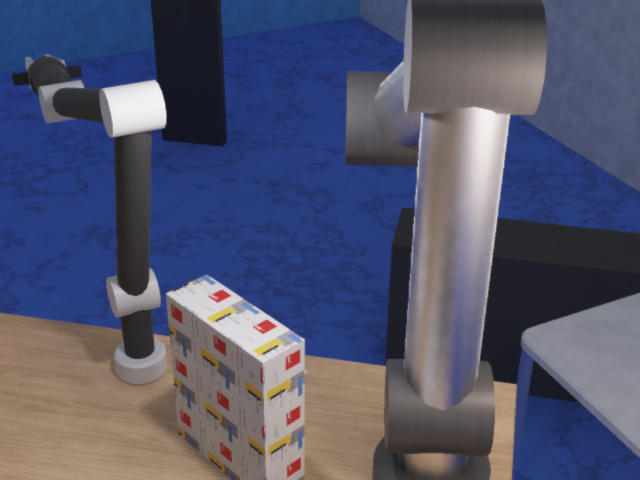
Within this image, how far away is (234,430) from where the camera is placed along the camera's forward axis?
3.644 ft

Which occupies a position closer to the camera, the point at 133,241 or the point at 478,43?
the point at 478,43

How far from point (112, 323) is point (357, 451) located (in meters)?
1.715

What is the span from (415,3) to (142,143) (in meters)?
0.364

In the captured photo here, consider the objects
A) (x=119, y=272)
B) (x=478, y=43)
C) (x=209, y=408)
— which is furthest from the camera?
(x=119, y=272)

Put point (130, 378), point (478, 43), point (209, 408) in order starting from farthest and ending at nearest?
point (130, 378) → point (209, 408) → point (478, 43)

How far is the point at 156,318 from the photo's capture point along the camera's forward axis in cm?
281.6

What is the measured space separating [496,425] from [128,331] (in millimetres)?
498

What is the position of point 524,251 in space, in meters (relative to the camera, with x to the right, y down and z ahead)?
(0.499, 0.028, 2.355)

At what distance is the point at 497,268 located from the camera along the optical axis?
92.78 inches

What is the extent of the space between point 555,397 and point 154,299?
1.548 meters

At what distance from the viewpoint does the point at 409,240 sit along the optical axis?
2.394 metres

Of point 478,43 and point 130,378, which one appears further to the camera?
point 130,378

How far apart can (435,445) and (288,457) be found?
0.172 m

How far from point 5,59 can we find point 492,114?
155.40 inches

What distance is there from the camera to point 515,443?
213.9 cm

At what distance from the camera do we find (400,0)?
15.489ft

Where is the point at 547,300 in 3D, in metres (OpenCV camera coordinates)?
(0.560, 0.149, 2.374)

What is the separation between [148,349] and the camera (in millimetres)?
1303

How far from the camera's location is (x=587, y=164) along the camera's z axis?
12.086 ft

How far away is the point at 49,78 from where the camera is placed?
1.414m

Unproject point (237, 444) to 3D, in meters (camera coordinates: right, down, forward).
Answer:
(-0.096, 0.237, 1.118)
